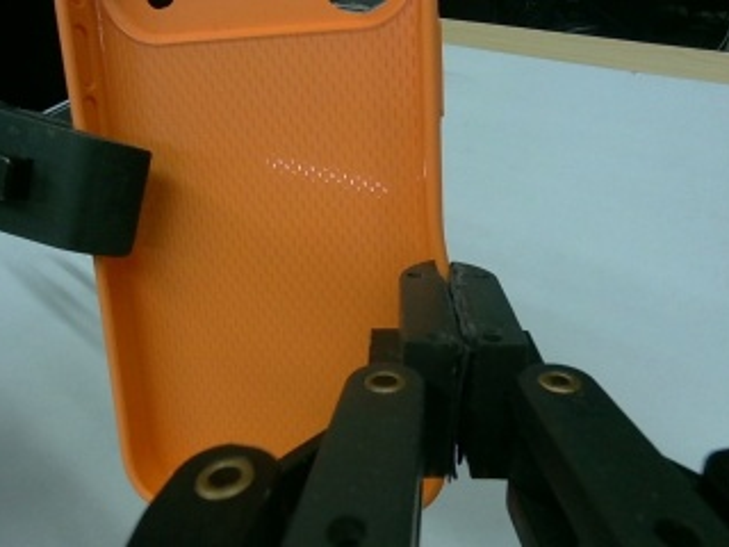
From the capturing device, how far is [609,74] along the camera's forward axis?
1.170 feet

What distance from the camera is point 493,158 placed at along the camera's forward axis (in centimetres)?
31.3

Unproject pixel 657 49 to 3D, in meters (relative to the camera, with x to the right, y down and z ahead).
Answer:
(0.253, -0.194, 0.407)

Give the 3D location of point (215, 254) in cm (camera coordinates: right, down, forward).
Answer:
(-3.4, -0.4, 11.5)

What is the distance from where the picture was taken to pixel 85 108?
10.3 centimetres

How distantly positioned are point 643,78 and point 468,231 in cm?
20.0

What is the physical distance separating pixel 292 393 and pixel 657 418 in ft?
0.463

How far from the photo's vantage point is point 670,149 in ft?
0.931

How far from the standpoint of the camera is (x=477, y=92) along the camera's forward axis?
375 mm

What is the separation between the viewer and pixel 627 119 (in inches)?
12.30

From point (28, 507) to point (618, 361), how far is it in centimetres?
25.0

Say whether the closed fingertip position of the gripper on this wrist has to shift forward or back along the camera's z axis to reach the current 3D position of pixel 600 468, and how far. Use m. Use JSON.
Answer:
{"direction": "back", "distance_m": 0.060}

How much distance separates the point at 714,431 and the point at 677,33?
6.066 feet

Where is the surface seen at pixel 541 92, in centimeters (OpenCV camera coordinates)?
(13.1, -13.4, 35.7)

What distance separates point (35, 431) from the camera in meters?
0.239

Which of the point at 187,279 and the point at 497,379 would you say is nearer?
the point at 497,379

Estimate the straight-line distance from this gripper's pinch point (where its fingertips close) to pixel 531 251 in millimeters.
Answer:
157

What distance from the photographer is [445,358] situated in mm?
72

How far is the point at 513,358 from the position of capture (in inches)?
2.82

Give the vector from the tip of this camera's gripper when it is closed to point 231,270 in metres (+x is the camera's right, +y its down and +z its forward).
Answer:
(-0.048, -0.007, 0.005)

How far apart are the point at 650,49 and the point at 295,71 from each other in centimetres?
43.7

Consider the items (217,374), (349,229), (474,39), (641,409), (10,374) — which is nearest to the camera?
(349,229)

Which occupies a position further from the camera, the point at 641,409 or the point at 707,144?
the point at 707,144

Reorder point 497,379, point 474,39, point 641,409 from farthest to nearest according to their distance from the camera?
point 474,39
point 641,409
point 497,379

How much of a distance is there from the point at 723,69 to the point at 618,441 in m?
0.438

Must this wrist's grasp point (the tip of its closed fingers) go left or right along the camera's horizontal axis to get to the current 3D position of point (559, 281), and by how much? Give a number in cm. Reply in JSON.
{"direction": "right", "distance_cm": 7.7}
